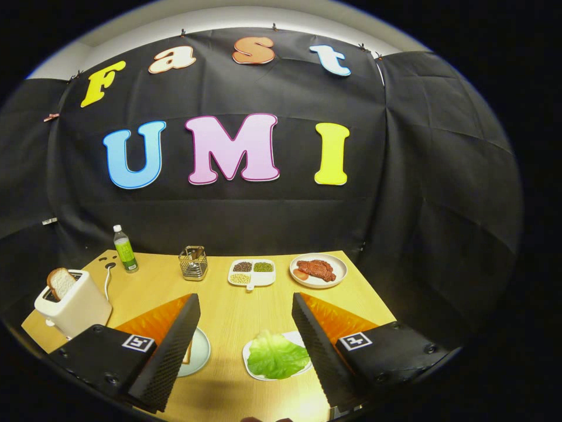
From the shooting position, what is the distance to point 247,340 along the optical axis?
34.7 cm

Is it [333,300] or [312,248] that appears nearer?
[333,300]

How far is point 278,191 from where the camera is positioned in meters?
0.788

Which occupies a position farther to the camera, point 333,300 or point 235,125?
point 235,125

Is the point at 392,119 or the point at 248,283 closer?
the point at 248,283

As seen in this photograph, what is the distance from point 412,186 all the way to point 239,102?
874 mm

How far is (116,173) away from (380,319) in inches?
46.25

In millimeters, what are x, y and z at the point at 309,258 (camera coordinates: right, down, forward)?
(115, 204, 711)

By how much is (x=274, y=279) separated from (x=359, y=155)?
0.712 metres

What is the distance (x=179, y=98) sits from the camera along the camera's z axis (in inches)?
23.49

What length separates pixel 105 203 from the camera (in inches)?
25.11

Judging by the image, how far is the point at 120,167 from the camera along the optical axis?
2.020ft

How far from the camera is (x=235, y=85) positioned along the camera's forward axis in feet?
2.073

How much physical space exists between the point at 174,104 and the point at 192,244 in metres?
0.720

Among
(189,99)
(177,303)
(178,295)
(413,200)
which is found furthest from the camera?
(413,200)

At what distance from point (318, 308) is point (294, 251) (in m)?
0.772

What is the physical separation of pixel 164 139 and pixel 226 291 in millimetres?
713

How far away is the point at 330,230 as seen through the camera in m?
0.885

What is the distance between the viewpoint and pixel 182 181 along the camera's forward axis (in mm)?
700

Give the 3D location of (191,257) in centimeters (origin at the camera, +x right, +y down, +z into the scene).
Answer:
(-27.1, 16.2, 52.8)

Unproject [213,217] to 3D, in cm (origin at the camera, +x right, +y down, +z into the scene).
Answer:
(-27.8, 3.1, 76.4)

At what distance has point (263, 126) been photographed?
0.701 meters

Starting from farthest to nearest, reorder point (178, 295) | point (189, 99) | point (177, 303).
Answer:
point (189, 99) → point (178, 295) → point (177, 303)
